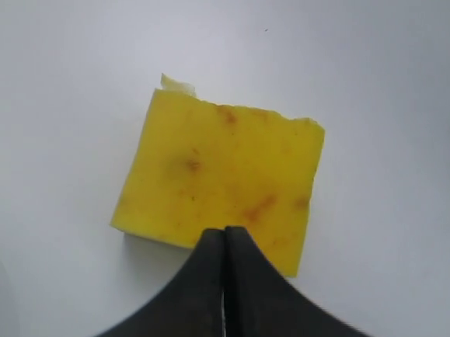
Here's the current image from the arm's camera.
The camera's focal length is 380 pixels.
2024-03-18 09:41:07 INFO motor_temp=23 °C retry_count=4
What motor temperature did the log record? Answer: The log recorded a motor temperature of 23 °C.
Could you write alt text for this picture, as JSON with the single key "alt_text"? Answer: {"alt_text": "A yellow, roughly rectangular piece with brownish stains on a pale surface, with a dark gripper tip at the bottom edge."}
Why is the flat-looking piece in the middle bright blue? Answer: It's actually yellow, not blue.
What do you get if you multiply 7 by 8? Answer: Multiplying 7 by 8 gives 56.
fingertips to the sponge at (221,182) under 0.3 m? (yes/no) Answer: yes
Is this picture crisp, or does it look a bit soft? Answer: It looks a bit soft, with slightly blurry details.
